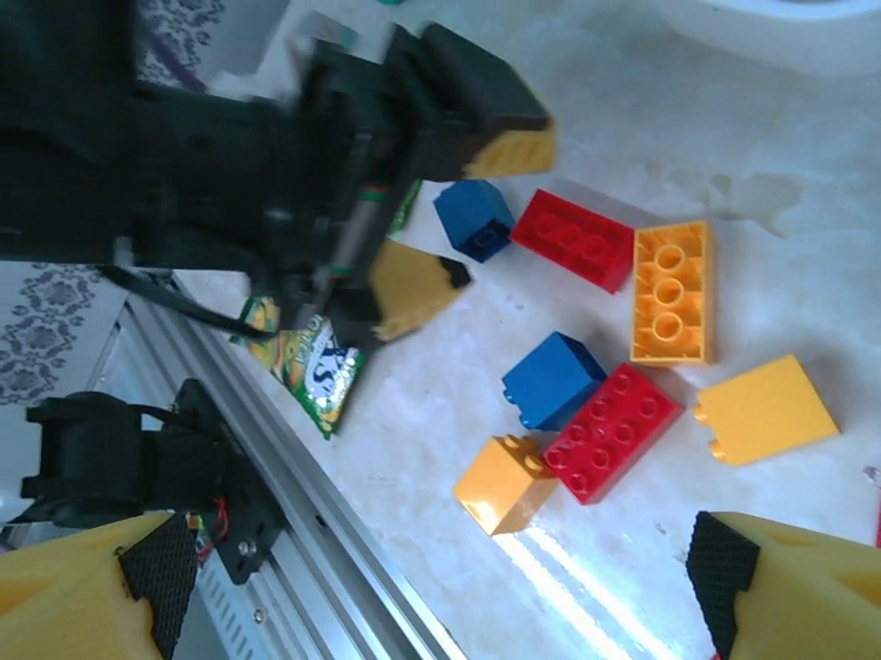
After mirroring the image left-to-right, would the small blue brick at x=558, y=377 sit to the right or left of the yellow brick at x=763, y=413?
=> Right.
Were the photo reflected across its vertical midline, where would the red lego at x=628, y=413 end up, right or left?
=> Left.
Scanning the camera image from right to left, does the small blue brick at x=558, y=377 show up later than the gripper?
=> No.
